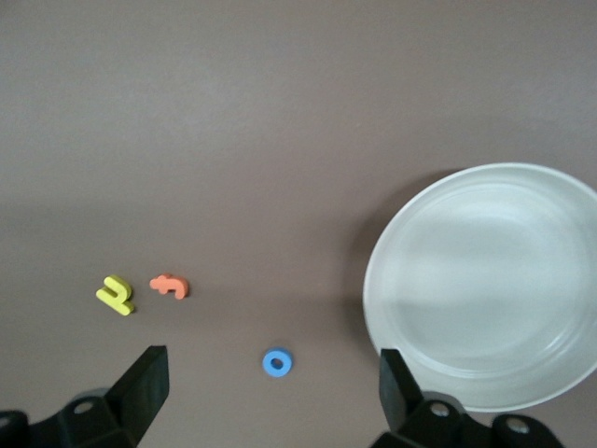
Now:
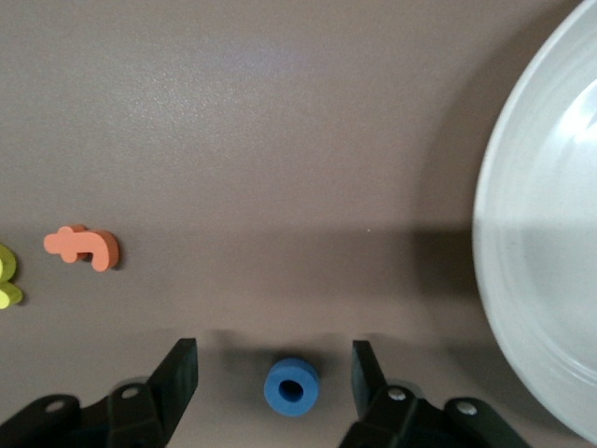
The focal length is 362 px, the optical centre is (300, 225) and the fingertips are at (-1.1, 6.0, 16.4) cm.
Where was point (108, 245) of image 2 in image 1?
[184, 287]
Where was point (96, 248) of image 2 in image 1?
[178, 288]
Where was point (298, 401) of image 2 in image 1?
[280, 369]
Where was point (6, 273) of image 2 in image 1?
[127, 296]
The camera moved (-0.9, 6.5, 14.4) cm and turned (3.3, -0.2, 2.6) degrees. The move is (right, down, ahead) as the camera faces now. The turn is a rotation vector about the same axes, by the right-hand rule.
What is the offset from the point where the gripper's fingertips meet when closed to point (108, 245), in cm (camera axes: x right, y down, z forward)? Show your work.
Match in image 1: (184, 287)
Lens distortion: small
Without the rotation = (184, 287) rotated by (-3.3, 0.2, -2.6) degrees = (187, 314)
Parallax in x = 187 − 108 = 79 px
Pixels from centre = 187 − 300 = -113 px
Depth = (focal length × move right − pixels from centre × move ahead) / parallax = (362 × (-0.9) − (-113) × 14.4) / 79 = (-325.8 − (-1627.2)) / 79 = 1301.4 / 79 = 16.5 cm
Right of the camera = (x − centre x) × depth / focal length = (108 − 300) × 16.5 / 362 = -8.8 cm
Down from the camera = (y − centre y) × depth / focal length = (245 − 225) × 16.5 / 362 = 0.9 cm
Offset = (right, down, depth) − fingertips = (-8.8, 0.9, 16.5) − (-1.1, 6.0, 16.4) = (-7.7, -5.1, 0.1) cm
Would closing now pinch that exact spot? no
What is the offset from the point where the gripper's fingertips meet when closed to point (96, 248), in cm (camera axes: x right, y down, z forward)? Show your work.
Match in image 1: (178, 288)
Lens distortion: small
Without the rotation = (178, 288) rotated by (-3.3, 0.2, -2.6) degrees = (181, 315)
Parallax in x = 181 − 96 = 85 px
Pixels from centre = 181 − 300 = -119 px
Depth = (focal length × move right − pixels from centre × move ahead) / parallax = (362 × (-0.9) − (-119) × 14.4) / 85 = (-325.8 − (-1713.6)) / 85 = 1387.8 / 85 = 16.3 cm
Right of the camera = (x − centre x) × depth / focal length = (96 − 300) × 16.3 / 362 = -9.2 cm
Down from the camera = (y − centre y) × depth / focal length = (248 − 225) × 16.3 / 362 = 1.0 cm
Offset = (right, down, depth) − fingertips = (-9.2, 1.0, 16.3) − (-1.1, 6.0, 16.4) = (-8.1, -5.0, -0.1) cm
Would closing now pinch that exact spot? no
